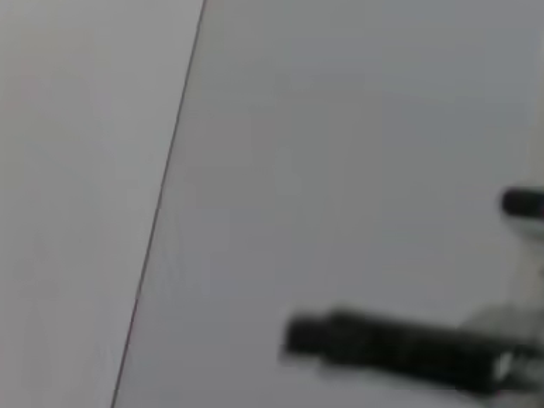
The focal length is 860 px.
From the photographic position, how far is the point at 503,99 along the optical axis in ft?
3.174

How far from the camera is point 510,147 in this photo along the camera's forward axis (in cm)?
95.8

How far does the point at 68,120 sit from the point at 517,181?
1.609 ft

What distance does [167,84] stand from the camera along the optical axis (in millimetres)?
976

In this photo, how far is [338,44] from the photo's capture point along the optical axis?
39.51 inches

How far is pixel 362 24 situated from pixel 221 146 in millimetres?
218

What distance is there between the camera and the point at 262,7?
3.354 ft

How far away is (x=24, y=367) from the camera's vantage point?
0.792 metres

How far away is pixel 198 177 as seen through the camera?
1004 millimetres

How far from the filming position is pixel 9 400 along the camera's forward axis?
0.777 m

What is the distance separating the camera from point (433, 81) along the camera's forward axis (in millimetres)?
981

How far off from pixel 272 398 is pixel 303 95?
347 millimetres

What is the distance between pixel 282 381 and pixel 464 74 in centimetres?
40.2

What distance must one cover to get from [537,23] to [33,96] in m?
0.570

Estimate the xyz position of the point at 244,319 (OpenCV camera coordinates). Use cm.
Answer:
(-3.1, 13.1, 97.1)

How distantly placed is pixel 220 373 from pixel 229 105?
0.310 m

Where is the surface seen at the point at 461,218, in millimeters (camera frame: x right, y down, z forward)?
(210, 16, 954)

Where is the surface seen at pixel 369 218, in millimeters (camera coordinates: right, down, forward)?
(110, 16, 968)
